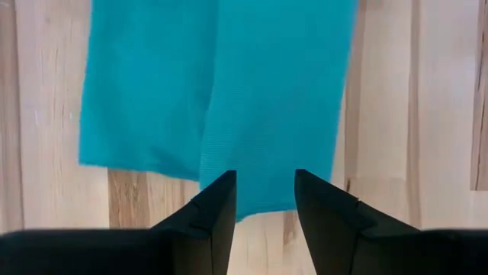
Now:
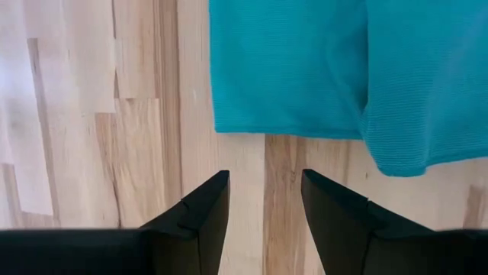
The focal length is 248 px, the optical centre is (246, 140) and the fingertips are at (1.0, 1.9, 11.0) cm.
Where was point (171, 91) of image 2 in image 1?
[10, 114]
